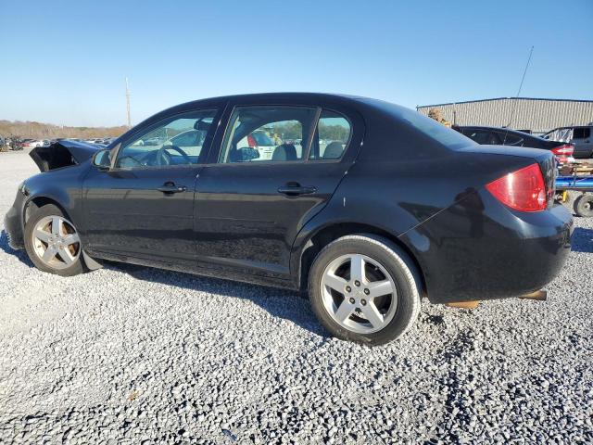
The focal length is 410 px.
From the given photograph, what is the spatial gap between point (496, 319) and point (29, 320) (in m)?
3.40

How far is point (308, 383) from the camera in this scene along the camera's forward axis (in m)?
2.22

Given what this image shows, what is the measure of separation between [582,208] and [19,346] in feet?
24.7

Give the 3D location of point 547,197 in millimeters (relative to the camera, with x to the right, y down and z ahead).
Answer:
(1448, -142, 2377)

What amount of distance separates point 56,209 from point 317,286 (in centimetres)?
276

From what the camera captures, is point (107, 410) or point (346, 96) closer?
point (107, 410)

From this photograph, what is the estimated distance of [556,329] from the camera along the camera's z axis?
9.05ft

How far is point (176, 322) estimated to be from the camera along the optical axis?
9.73 ft

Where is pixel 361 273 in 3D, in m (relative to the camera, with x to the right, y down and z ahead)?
(0.41, 0.31, 2.55)

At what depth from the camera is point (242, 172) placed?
2934 mm

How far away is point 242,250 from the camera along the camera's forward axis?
2.96 m

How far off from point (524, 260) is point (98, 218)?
3.28 m

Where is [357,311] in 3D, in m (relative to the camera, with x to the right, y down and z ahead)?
(0.39, 0.58, 2.67)

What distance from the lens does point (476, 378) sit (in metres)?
2.22

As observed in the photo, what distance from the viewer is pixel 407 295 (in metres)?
2.44

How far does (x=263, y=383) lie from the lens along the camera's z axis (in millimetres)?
2221

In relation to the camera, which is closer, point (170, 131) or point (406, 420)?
point (406, 420)

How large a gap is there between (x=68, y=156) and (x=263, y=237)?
113 inches

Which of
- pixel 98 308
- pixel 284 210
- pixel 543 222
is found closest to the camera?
pixel 543 222

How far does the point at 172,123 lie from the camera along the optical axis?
3.43 metres

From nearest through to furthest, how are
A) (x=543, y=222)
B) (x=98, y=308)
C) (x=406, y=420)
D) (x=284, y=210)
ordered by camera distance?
(x=406, y=420), (x=543, y=222), (x=284, y=210), (x=98, y=308)

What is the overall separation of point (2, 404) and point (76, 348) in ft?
1.87

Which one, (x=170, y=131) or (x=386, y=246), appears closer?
(x=386, y=246)
